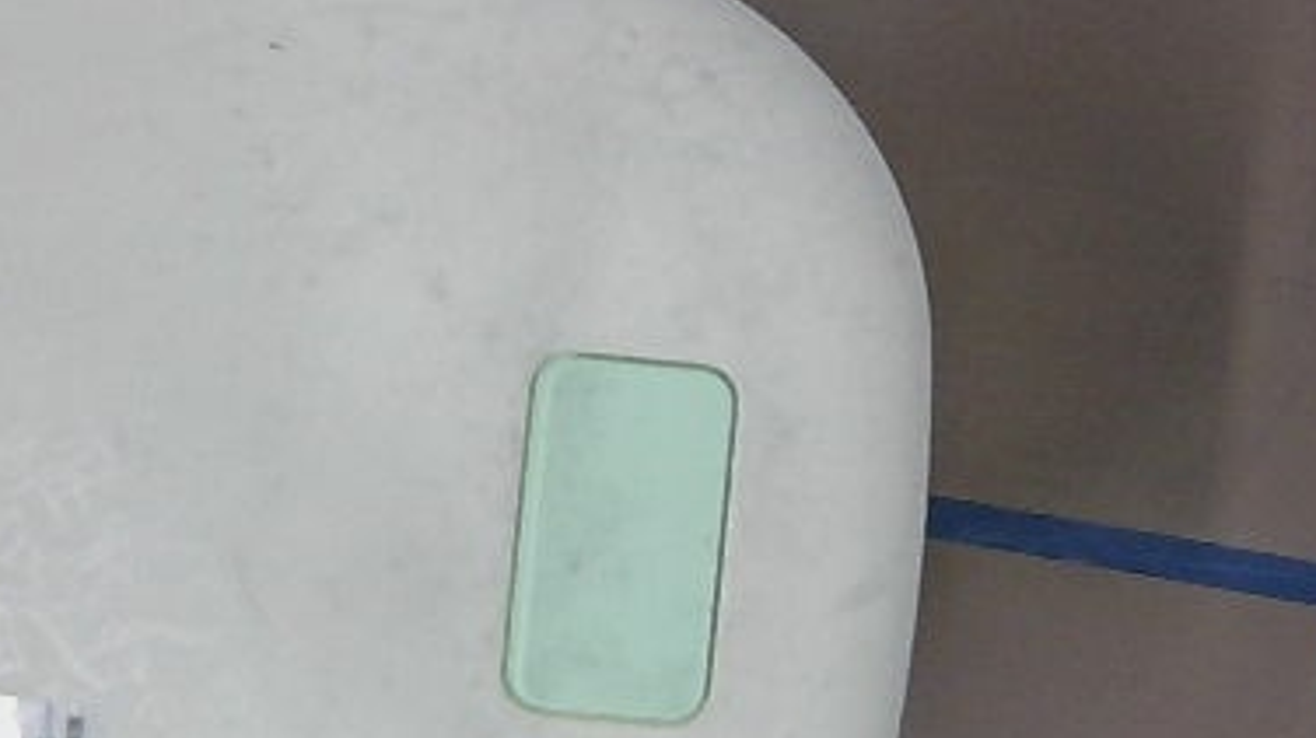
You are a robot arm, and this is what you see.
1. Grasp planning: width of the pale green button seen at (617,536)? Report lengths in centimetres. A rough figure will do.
about 3 cm
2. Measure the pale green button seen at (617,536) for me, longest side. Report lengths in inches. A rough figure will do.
about 2 in
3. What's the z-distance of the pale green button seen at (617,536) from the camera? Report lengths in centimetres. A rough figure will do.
about 20 cm
